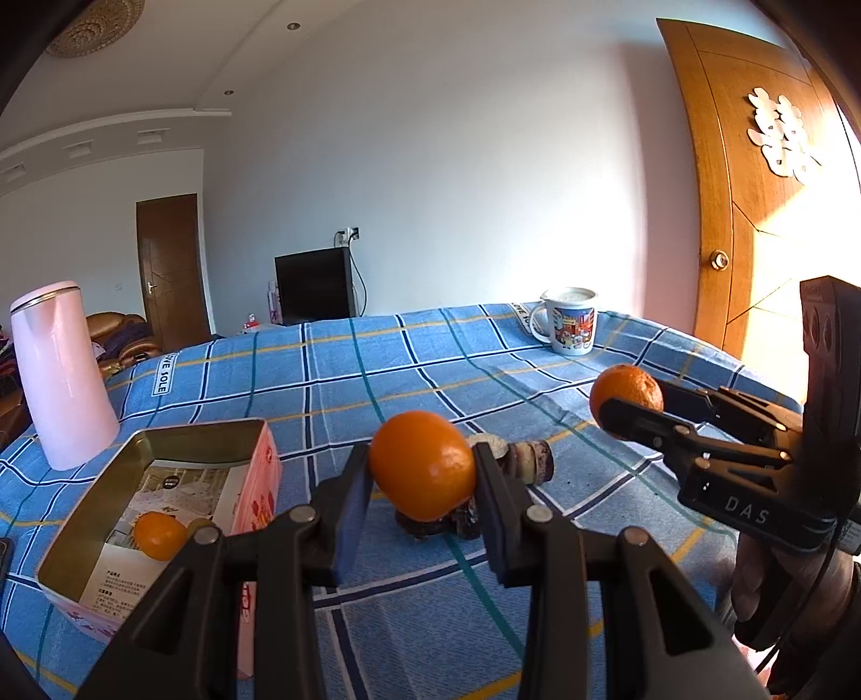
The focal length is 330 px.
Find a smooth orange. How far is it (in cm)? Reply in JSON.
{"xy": [423, 465], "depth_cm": 9.8}
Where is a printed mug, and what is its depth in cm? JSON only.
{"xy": [572, 317], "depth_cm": 46.7}
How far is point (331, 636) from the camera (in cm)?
12.0
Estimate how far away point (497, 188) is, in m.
1.177
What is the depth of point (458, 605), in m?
0.139
